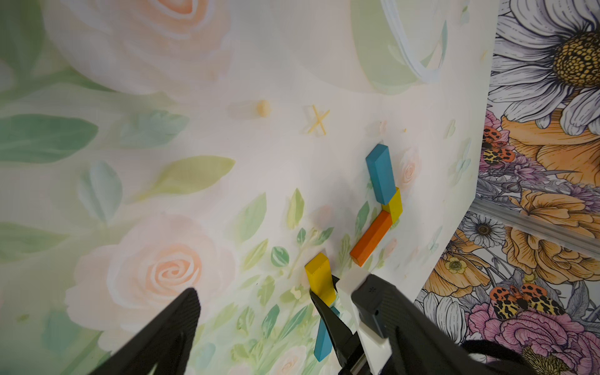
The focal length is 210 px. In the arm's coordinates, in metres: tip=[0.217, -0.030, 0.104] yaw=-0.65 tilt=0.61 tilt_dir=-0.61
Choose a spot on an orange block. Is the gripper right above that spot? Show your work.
Orange block: at (365, 246)
Where the gripper would land: (225, 204)
Offset right in the picture: about 0.190 m
Offset up in the picture: about -0.133 m
Picture right, in the arm's axes = (cos(yaw), sin(yaw)) = (cos(-0.65), sin(-0.65)) = (0.796, -0.605)
Picture up, in the arm's axes = (-sin(yaw), cos(yaw)) = (0.605, 0.796)
Move = offset right * picture right + offset up * picture up = 0.190 * (0.796, -0.605) + (-0.133) * (0.605, 0.796) = (0.071, -0.221) m
New position = tip + move = (0.217, -0.030) + (0.071, -0.221) = (0.288, -0.251) m
Distance to move = sqrt(0.071^2 + (-0.221)^2) = 0.232 m
Lined up (within 0.02 m)? 0.232 >= 0.02, so no
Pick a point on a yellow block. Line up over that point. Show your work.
Yellow block: at (317, 268)
Where the gripper would land: (225, 204)
Offset right in the picture: about 0.097 m
Offset up in the picture: about -0.119 m
Picture right, in the arm's axes = (cos(yaw), sin(yaw)) = (cos(-0.65), sin(-0.65)) = (0.796, -0.605)
Picture up, in the arm's axes = (-sin(yaw), cos(yaw)) = (0.605, 0.796)
Move = offset right * picture right + offset up * picture up = 0.097 * (0.796, -0.605) + (-0.119) * (0.605, 0.796) = (0.005, -0.153) m
New position = tip + move = (0.217, -0.030) + (0.005, -0.153) = (0.222, -0.183) m
Distance to move = sqrt(0.005^2 + (-0.153)^2) = 0.153 m
Lined up before the move (within 0.02 m)? 0.153 >= 0.02, so no
